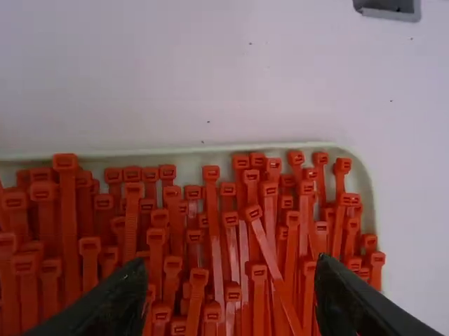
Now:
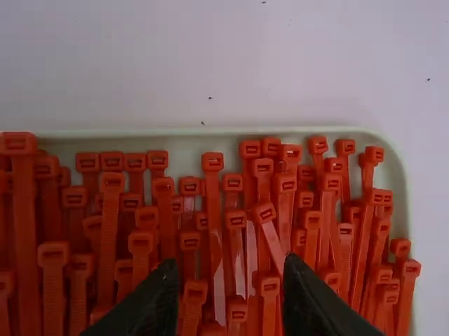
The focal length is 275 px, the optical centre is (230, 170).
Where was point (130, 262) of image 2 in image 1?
[148, 253]
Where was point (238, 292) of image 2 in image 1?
[233, 277]
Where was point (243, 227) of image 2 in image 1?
[236, 224]
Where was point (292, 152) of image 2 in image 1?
[274, 164]
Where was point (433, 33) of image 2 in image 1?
[394, 62]
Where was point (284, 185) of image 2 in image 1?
[268, 190]
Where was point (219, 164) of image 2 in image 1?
[216, 174]
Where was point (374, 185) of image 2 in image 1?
[345, 190]
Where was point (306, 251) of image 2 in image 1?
[288, 244]
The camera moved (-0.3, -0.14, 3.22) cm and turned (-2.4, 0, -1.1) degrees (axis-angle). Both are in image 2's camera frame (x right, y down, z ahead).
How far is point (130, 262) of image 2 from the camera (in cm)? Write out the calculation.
Same point in image 1: (148, 253)
Lens distortion: small
Without the rotation = (148, 253) rotated by (2.4, 0, 1.1) degrees = (147, 239)
Shift in y = 239 - 262 = -23 px
Pixels from centre = 239 - 170 = 69 px
Depth = (focal length · move down - pixels from centre · move ahead) / shift = (275 · (-0.14) - 69 · 3.22) / (-23) = (-38.5 - 222.18) / (-23) = -260.68 / (-23) = 11.3 cm
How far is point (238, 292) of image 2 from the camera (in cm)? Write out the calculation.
Same point in image 1: (233, 277)
Lens distortion: small
Without the rotation = (233, 277) rotated by (2.4, 0, 1.1) degrees = (231, 264)
Shift in y = 264 - 292 = -28 px
Pixels from centre = 264 - 170 = 94 px
Depth = (focal length · move down - pixels from centre · move ahead) / shift = (275 · (-0.14) - 94 · 3.22) / (-28) = (-38.5 - 302.68) / (-28) = -341.18 / (-28) = 12.2 cm
